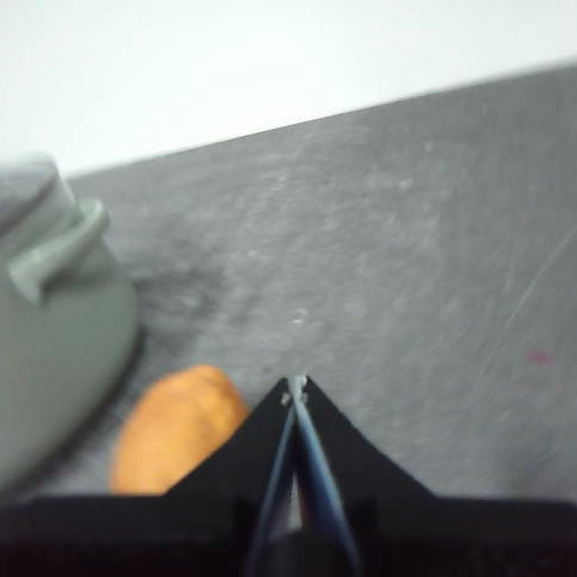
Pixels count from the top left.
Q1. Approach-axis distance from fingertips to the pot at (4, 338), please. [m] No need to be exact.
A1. The pot at (4, 338) is 0.15 m ahead.

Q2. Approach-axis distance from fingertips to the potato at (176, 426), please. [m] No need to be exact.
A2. The potato at (176, 426) is 0.10 m ahead.

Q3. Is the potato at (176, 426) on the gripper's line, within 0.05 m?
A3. no

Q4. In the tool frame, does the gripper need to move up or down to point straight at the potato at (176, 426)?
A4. Go down.

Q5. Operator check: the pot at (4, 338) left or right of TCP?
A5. Left, I think.

